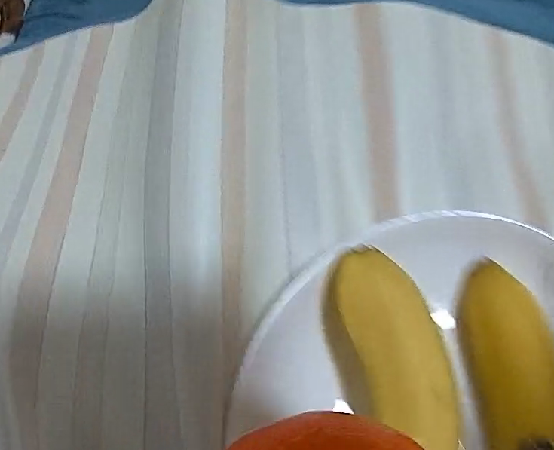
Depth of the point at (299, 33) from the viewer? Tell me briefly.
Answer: About 23.4 centimeters.
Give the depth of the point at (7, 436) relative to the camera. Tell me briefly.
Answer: Approximately 15.7 centimeters.
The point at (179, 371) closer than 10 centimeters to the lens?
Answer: Nope
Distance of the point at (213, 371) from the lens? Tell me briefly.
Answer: Estimated at 17.4 centimeters.
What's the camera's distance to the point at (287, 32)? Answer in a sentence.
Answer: The camera is 23.2 centimeters from the point at (287, 32).
